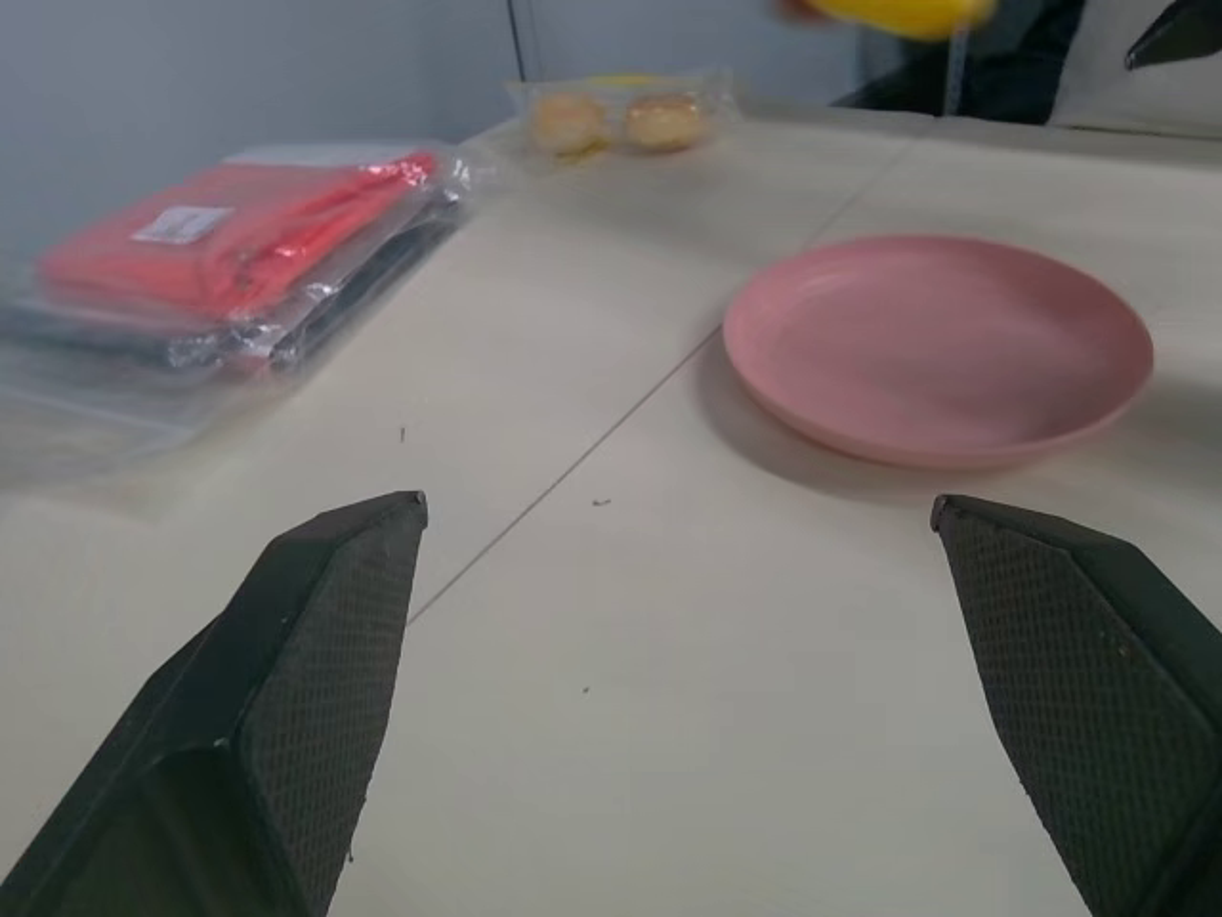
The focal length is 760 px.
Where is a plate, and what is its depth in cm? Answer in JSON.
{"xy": [934, 346], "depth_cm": 38.0}
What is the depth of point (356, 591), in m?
0.078
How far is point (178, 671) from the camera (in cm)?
6.3
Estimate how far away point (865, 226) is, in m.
0.512
